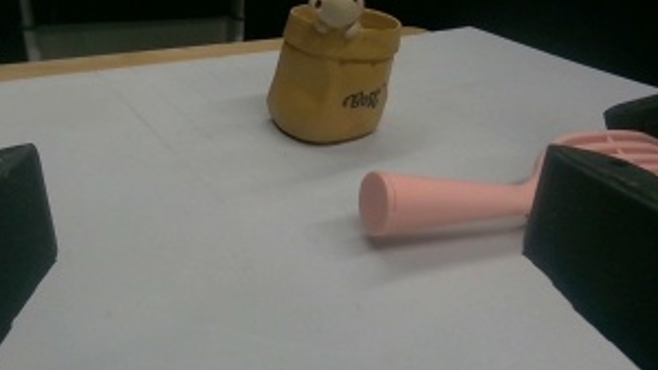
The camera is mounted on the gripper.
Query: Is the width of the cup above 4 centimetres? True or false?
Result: True
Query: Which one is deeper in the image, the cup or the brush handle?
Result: Checking the brush handle against the cup, the farther from the camera turns out to be the cup.
